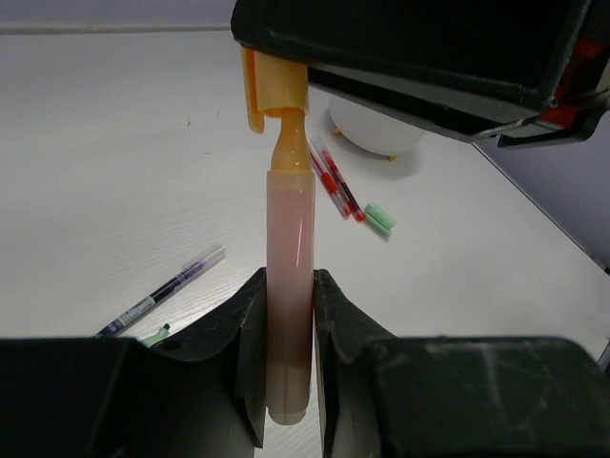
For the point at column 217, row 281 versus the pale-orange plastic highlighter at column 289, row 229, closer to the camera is the pale-orange plastic highlighter at column 289, row 229.
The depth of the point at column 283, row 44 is 9.4 cm.
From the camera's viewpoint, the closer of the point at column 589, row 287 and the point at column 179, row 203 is the point at column 179, row 203.
